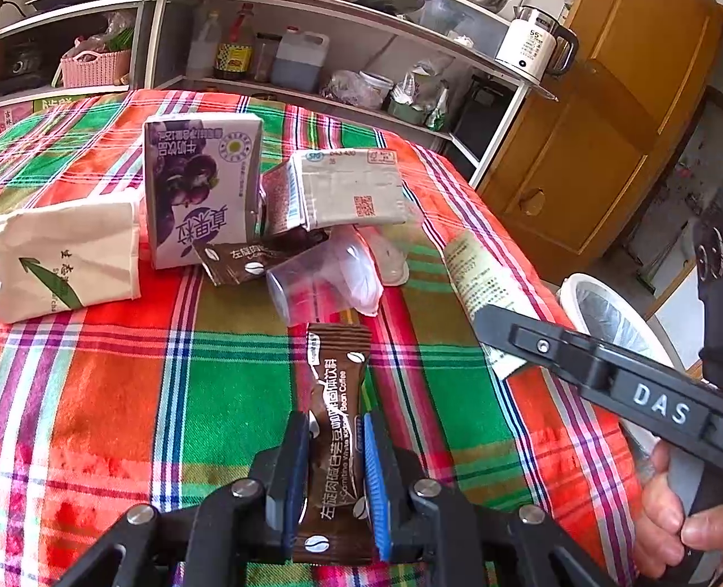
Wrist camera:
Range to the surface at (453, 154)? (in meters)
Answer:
It's 1.196 m away.
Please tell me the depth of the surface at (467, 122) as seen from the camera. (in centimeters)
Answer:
Depth: 113.8 cm.
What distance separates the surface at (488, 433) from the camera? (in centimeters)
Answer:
It's roughly 14.9 cm from the lens.
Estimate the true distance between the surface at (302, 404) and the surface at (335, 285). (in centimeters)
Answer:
approx 5.6 cm
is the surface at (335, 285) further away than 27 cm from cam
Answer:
No.
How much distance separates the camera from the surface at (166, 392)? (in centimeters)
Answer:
Depth: 11.1 cm.
